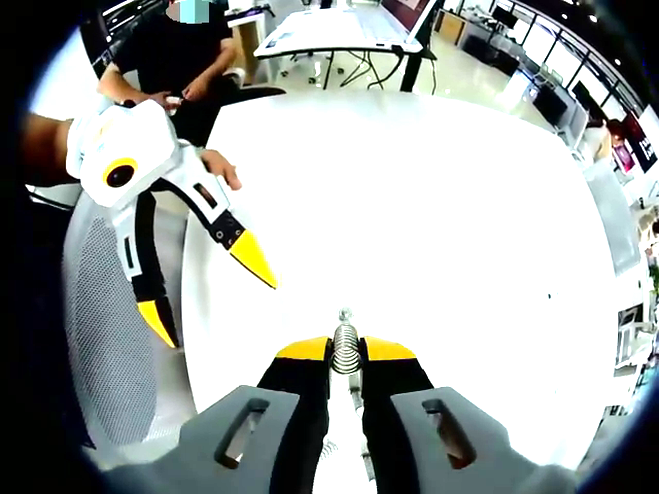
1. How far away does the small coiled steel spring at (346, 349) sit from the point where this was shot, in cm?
10.6 centimetres
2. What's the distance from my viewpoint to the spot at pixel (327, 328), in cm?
23.1 centimetres
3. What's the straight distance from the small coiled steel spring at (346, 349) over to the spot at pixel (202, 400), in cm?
24.7 centimetres
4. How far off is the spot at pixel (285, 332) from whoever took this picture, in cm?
22.7 centimetres
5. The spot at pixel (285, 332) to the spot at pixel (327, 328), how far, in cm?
4.8 centimetres
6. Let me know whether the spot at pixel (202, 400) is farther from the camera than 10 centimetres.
yep
